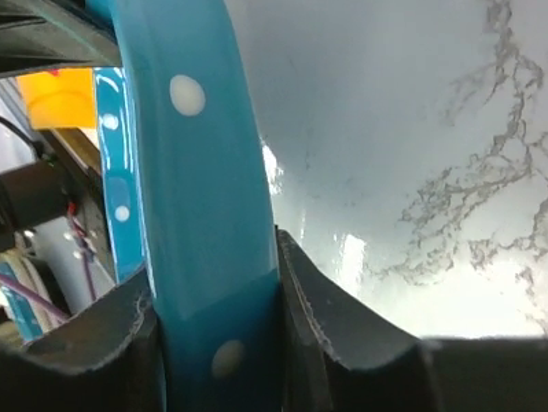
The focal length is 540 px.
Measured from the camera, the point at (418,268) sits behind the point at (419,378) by 149 millimeters.
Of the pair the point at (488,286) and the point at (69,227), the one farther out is the point at (69,227).
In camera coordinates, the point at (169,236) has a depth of 91 millimeters.
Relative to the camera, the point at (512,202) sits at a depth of 152 millimeters.
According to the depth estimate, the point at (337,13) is 175 millimeters from the camera.
